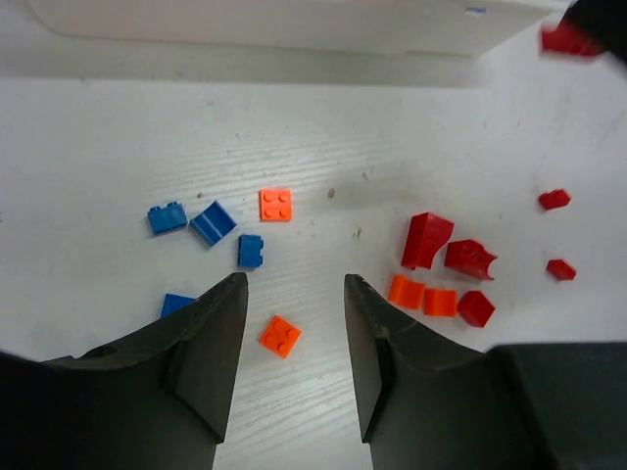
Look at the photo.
Q1. Lateral offset, tool tip to the small orange lego seen at <279, 337> in mm? Leave out the unit. Count right as positive.
A1. -12

